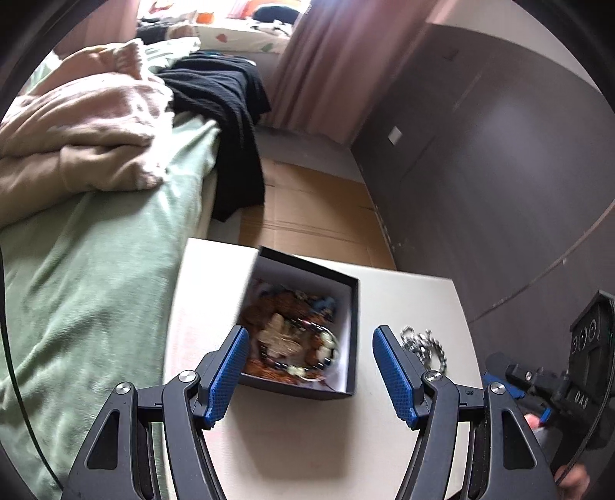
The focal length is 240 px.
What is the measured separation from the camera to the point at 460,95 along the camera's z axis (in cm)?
65.0

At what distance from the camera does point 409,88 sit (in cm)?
95.4

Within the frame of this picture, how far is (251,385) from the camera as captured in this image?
17.9 cm

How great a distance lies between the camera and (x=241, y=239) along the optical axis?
821mm

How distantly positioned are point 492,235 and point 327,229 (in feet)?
2.170

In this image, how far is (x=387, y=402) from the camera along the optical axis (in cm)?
22.7

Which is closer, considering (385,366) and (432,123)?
(385,366)

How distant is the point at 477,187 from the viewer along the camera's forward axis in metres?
0.645

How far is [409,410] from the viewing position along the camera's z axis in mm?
66

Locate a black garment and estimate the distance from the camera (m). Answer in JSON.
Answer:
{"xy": [227, 112], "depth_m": 0.449}

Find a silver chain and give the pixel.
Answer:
(425,344)

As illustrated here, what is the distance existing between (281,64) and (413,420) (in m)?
1.462

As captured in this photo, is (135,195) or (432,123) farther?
(432,123)

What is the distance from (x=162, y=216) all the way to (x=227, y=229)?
0.584 m

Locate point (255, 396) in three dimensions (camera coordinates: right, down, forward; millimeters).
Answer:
(-48, 116, 187)

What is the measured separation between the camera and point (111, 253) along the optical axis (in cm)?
19.5

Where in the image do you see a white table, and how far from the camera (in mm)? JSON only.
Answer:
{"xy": [292, 435], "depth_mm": 177}

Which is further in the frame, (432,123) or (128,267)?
(432,123)

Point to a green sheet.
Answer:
(96, 277)

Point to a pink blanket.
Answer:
(81, 119)

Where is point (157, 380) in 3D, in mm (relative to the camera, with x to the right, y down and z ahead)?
(-137, 102, 163)

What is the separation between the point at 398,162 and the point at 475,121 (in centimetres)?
48.8

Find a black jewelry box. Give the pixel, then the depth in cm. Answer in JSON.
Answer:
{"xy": [348, 331], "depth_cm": 21.1}
